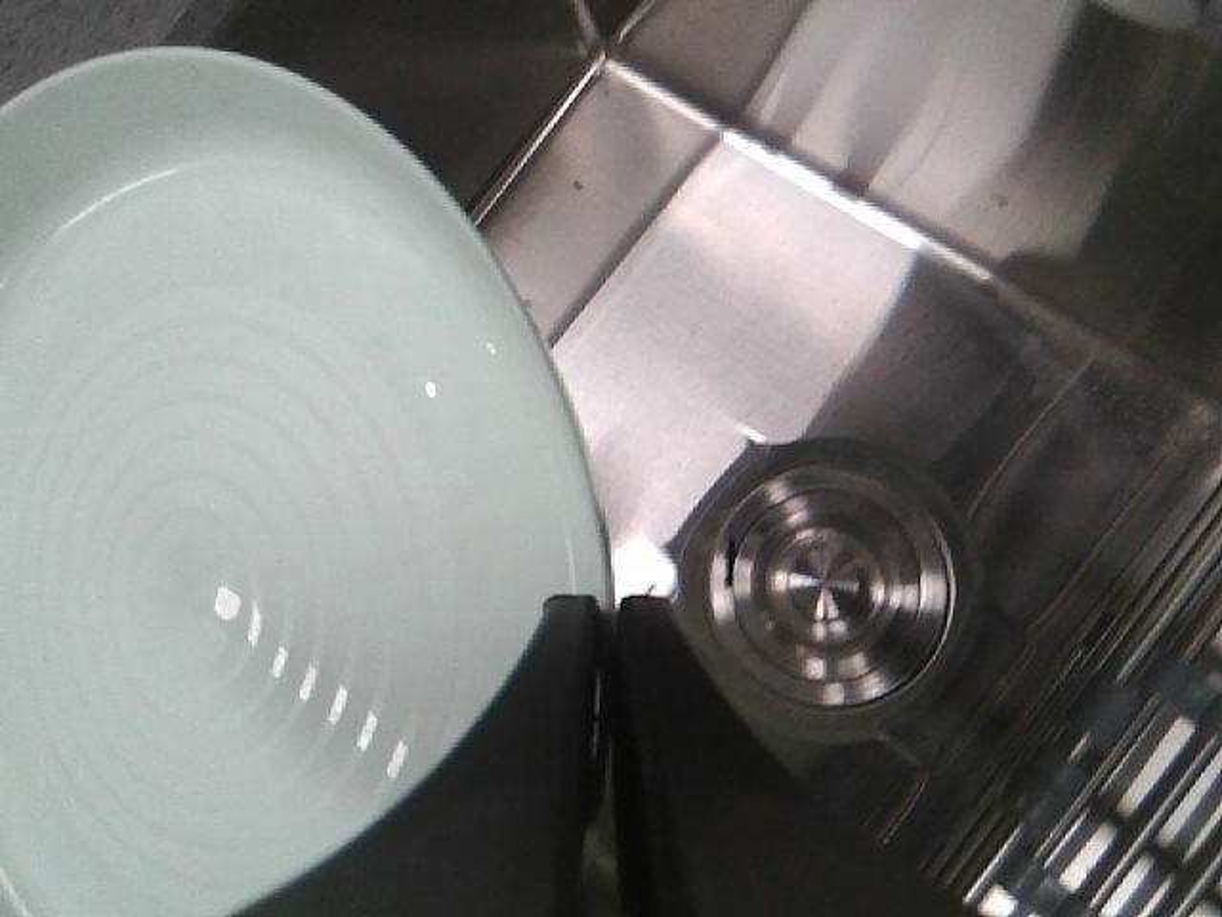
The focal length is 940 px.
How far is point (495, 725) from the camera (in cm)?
8.5
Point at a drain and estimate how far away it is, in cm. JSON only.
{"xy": [825, 577], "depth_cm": 45.6}
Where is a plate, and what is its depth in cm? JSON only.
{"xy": [298, 511], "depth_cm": 17.3}
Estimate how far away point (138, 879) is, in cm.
17.5
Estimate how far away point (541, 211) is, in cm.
54.8
